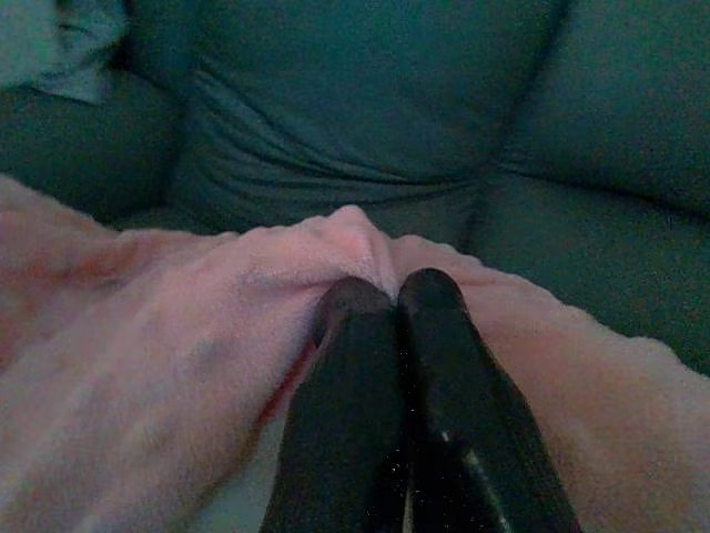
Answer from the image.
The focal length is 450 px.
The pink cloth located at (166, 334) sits 10 cm from the camera.
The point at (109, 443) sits 8 cm from the camera.
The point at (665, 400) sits 8 cm from the camera.
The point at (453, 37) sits 57 cm from the camera.
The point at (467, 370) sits 6 cm from the camera.
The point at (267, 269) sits 10 cm from the camera.
